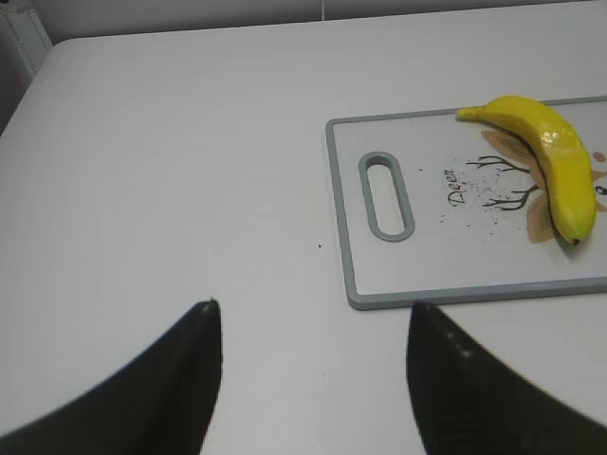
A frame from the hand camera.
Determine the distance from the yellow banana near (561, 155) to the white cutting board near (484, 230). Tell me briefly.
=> Estimated: 3.9 in.
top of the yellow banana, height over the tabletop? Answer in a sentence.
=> Its top is 1.5 in up.
